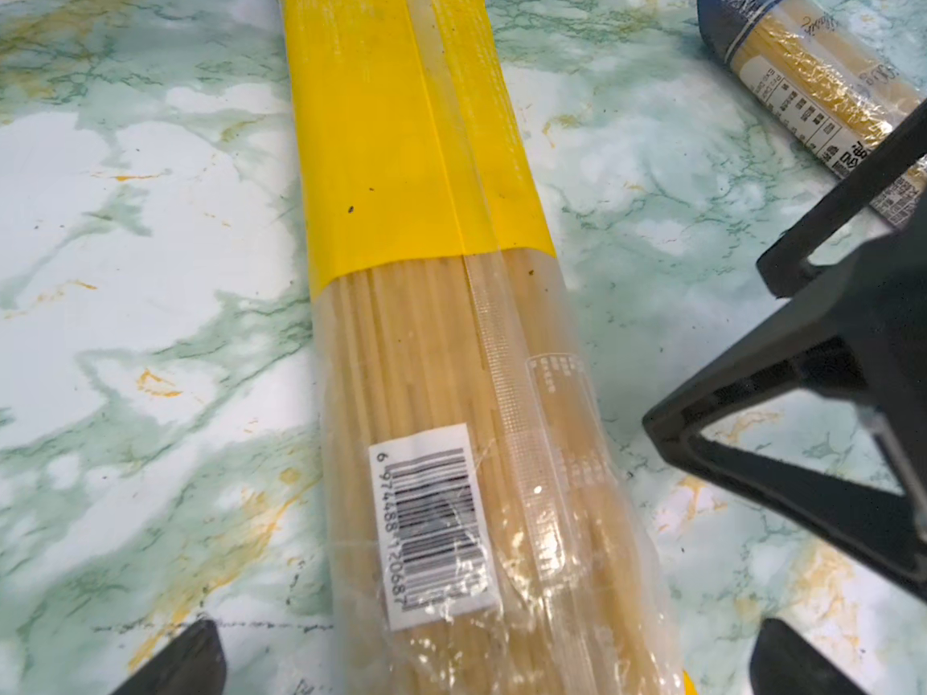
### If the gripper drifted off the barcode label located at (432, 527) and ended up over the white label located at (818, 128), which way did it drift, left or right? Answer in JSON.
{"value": "right"}

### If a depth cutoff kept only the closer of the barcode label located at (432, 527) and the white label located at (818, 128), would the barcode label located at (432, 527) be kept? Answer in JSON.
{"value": "yes"}

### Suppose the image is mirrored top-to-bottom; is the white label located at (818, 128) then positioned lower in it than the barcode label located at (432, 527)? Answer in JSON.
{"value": "yes"}

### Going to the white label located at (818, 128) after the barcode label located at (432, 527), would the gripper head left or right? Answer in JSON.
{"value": "right"}

